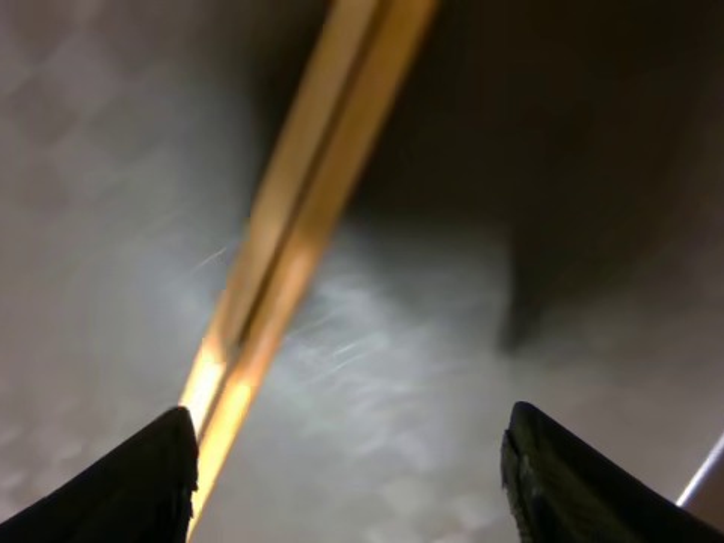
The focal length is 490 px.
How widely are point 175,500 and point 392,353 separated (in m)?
0.054

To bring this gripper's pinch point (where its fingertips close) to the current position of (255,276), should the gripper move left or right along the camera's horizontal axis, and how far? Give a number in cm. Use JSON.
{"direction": "left", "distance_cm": 2.0}

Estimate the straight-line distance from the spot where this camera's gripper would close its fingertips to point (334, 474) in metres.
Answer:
0.040

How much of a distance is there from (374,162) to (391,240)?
0.017 meters

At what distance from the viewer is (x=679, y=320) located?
4.22 inches

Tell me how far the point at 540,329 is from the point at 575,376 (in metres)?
0.015

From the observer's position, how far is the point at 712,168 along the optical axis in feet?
0.310

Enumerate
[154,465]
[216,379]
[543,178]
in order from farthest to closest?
1. [216,379]
2. [543,178]
3. [154,465]

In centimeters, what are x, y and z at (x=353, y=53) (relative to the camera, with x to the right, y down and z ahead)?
(-0.2, -4.0, 8.9)

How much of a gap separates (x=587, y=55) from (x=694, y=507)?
11.3cm

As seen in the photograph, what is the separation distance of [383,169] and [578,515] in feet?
0.219

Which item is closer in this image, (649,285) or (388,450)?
(649,285)

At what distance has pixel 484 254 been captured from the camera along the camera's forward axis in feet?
0.340

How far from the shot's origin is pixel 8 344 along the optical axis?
0.120m

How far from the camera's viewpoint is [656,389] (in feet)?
0.374

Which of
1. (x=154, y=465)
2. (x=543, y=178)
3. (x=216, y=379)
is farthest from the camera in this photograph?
(x=216, y=379)

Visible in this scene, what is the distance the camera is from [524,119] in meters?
0.093

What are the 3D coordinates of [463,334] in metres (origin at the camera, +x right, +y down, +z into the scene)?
(0.023, 0.014, 0.111)

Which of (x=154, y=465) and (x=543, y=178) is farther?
(x=543, y=178)

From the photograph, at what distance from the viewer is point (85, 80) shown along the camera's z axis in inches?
3.71

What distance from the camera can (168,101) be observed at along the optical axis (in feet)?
0.312

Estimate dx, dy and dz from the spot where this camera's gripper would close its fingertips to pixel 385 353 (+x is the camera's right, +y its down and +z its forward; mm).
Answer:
(9, -15, 20)

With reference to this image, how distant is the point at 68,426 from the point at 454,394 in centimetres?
10.3

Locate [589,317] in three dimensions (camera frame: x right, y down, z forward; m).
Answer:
(0.049, 0.010, 0.108)

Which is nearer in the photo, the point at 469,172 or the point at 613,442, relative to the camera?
the point at 469,172

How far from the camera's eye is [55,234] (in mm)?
107

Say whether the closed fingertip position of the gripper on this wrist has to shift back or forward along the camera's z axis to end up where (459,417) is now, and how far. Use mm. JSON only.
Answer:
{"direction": "forward", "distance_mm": 25}
